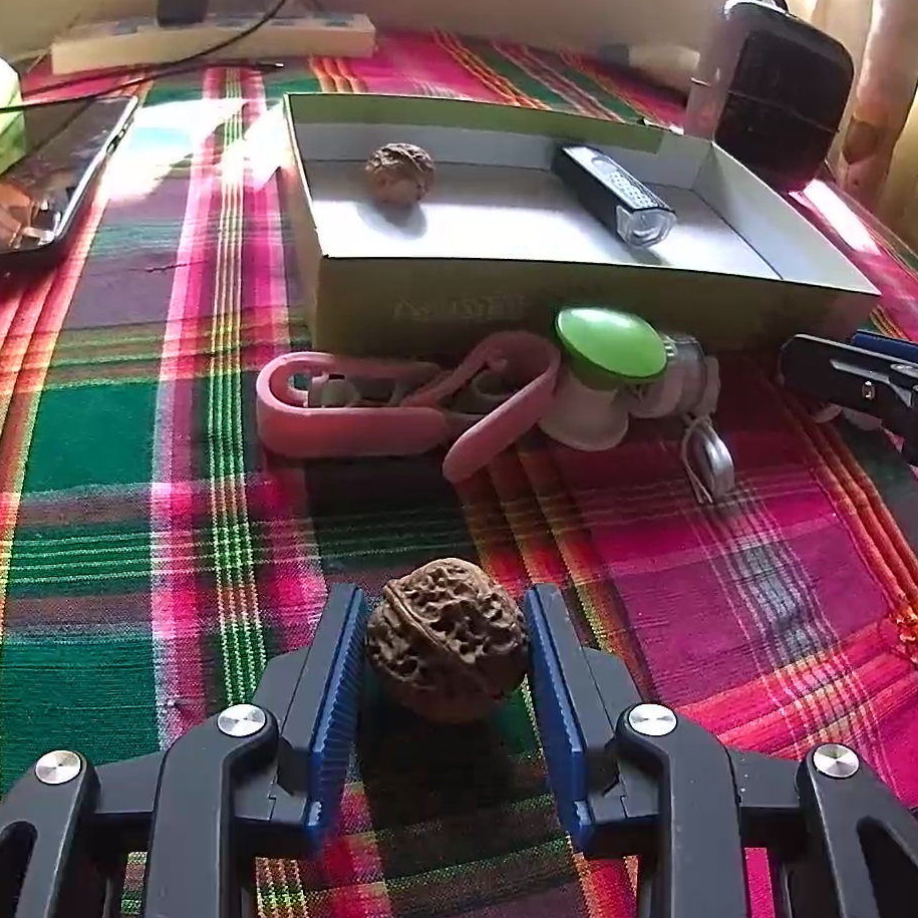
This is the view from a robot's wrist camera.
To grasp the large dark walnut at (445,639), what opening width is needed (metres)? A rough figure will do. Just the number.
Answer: 0.03
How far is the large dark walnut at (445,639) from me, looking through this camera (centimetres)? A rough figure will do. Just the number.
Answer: 10
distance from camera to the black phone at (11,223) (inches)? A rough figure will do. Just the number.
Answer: 8
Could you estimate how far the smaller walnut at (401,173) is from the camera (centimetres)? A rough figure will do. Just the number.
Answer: 23
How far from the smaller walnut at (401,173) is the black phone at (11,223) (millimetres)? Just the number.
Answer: 164
